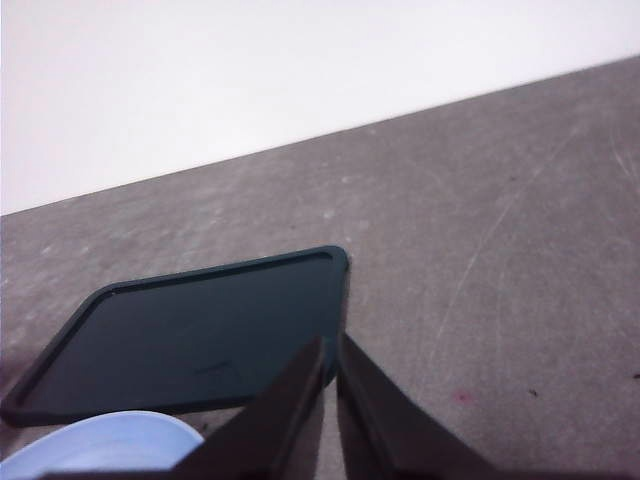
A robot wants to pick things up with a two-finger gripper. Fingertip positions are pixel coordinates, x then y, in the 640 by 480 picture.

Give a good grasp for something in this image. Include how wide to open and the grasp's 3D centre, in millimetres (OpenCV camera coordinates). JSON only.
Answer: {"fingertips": [[138, 476], [144, 397]], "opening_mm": 62, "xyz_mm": [-117, 122, 284]}

